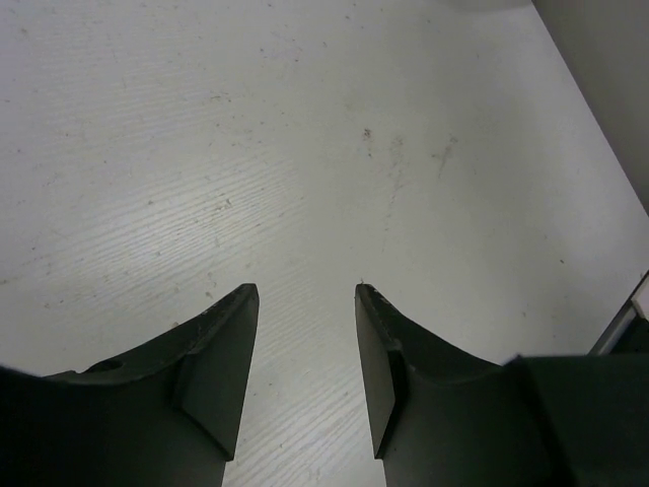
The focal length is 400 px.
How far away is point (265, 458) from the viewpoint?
21.1 cm

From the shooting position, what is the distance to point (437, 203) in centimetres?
32.4

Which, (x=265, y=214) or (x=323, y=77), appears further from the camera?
(x=323, y=77)

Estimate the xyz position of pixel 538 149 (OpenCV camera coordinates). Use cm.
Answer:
(23.9, -10.7, 42.1)

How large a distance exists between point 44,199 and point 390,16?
1.052ft

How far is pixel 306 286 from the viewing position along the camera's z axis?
0.816 ft

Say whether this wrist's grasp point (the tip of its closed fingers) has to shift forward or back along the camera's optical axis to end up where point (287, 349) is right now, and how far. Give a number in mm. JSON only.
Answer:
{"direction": "forward", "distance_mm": 83}

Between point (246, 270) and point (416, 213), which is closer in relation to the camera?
point (246, 270)

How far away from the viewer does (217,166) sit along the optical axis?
24.0 centimetres

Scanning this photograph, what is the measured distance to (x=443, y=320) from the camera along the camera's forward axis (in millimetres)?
296

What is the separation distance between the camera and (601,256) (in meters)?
0.428

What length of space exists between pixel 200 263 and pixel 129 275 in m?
0.037

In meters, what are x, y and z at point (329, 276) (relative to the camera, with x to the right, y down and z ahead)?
(0.008, 0.018, 0.259)

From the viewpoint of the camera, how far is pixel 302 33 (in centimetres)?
30.1

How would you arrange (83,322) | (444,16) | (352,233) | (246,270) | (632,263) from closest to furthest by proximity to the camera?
1. (83,322)
2. (246,270)
3. (352,233)
4. (444,16)
5. (632,263)

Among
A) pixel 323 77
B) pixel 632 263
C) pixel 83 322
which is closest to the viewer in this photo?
pixel 83 322

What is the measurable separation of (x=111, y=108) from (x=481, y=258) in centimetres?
29.1

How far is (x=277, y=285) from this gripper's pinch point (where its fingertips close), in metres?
0.092

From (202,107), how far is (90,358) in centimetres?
15.6

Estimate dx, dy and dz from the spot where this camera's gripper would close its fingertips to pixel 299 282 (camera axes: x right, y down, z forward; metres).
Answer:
(-0.006, 0.004, 0.098)

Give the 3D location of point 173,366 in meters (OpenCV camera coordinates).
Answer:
(-0.027, 0.022, 0.074)

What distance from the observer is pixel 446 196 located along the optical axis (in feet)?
1.089

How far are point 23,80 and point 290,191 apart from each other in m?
0.154

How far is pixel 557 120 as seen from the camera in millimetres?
456

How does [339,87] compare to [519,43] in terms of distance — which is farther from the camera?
[519,43]

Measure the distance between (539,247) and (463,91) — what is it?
167 mm

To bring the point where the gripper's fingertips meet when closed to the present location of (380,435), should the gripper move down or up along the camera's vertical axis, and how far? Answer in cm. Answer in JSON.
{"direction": "down", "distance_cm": 3.0}
